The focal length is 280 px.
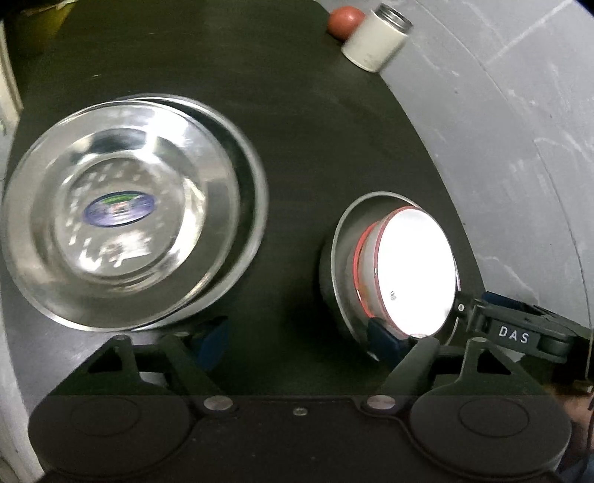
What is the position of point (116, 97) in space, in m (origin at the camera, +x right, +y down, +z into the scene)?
(-0.165, -0.140, 0.178)

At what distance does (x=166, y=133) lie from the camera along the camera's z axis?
0.550ft

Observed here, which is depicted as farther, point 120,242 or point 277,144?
point 277,144

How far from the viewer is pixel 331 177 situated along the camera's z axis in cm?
24.7

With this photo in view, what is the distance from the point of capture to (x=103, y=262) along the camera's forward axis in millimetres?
137

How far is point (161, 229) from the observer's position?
16.1cm

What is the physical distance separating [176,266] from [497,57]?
40.6cm

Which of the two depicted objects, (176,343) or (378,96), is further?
(378,96)

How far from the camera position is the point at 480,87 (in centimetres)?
24.8

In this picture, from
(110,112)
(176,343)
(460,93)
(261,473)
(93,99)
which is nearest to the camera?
(261,473)

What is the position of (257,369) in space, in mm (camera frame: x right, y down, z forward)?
(-28, 76, 169)

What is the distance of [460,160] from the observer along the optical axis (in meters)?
0.31

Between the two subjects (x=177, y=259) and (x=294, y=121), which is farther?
(x=294, y=121)

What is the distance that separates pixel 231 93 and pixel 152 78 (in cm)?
8.2

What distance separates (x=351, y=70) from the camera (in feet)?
1.11

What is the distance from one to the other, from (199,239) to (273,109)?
16.0cm

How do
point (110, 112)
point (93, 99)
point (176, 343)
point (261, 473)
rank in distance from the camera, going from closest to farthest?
point (261, 473) → point (176, 343) → point (110, 112) → point (93, 99)

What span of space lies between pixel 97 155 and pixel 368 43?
376mm

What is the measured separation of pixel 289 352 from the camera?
0.595ft

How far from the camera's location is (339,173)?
9.97 inches

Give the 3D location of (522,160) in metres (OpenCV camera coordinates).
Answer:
(0.259, -0.109, 0.234)

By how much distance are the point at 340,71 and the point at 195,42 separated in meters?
0.20

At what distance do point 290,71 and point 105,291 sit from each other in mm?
298
